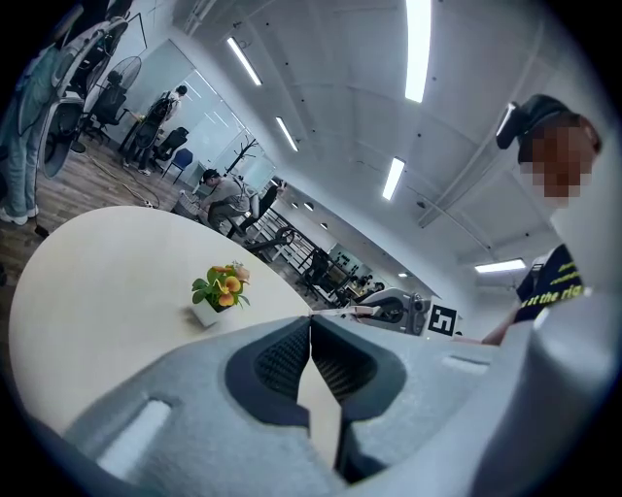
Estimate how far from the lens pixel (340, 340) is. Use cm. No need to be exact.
7 centimetres
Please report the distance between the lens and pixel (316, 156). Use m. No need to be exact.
4.78 metres
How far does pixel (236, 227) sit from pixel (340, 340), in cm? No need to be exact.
165 centimetres
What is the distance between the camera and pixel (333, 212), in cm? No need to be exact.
454 centimetres
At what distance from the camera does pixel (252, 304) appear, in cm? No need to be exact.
47 centimetres
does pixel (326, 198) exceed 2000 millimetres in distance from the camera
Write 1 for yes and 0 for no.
1
